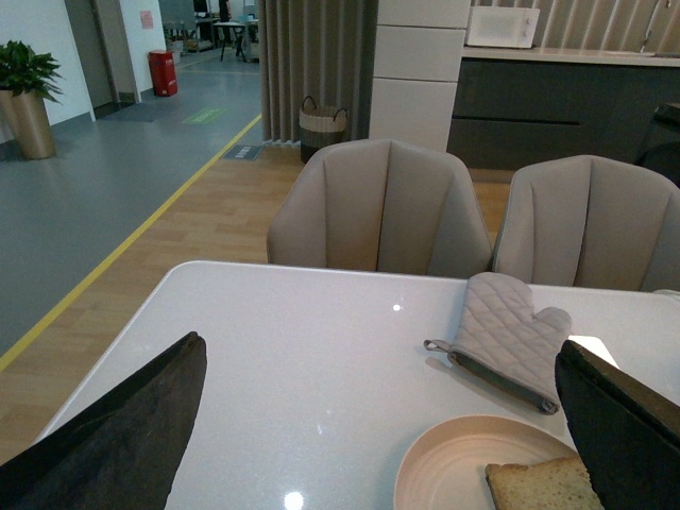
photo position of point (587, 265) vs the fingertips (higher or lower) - Higher.
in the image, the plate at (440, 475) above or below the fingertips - Below.
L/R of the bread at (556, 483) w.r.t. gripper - Right.
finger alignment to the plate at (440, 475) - Right 0.095 meters, down 0.339 meters.
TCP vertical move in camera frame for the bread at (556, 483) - Down.
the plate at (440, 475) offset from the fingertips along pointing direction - 0.188 meters.
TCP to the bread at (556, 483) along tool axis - 0.161 meters.
